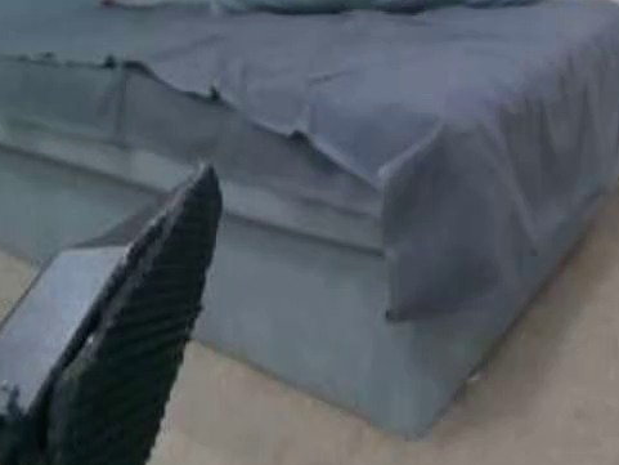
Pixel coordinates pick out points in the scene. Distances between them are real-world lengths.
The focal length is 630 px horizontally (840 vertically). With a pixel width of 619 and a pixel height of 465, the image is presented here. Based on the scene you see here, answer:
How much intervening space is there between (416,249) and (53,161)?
0.679 metres

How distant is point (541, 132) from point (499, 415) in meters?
0.243

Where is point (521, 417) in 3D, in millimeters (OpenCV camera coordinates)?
(233, 154, 678)

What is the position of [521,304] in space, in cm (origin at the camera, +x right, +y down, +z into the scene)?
(29.0, 7.6, 83.6)

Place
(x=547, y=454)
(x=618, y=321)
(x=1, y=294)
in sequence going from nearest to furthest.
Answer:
1. (x=547, y=454)
2. (x=618, y=321)
3. (x=1, y=294)

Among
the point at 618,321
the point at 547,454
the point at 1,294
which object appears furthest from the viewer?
the point at 1,294

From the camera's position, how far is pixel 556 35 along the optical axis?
83.0 centimetres

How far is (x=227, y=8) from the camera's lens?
1214mm

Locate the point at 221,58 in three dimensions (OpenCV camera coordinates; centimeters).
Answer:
(-10.2, -15.7, 77.4)

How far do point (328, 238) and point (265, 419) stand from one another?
19.6 cm

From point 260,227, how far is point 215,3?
24.26 inches

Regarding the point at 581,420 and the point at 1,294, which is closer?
the point at 581,420

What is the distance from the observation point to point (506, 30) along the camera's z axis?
872 mm

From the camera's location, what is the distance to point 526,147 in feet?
2.127

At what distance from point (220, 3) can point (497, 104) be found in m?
0.750

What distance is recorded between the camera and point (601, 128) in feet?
2.886

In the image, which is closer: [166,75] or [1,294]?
[166,75]

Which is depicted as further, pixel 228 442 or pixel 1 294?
pixel 1 294

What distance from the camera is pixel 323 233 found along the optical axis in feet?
2.096

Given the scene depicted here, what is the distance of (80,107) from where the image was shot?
0.875 meters

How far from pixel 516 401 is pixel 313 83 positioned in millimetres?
352

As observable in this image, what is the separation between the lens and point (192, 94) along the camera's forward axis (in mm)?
714

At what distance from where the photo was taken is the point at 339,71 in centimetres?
67.9
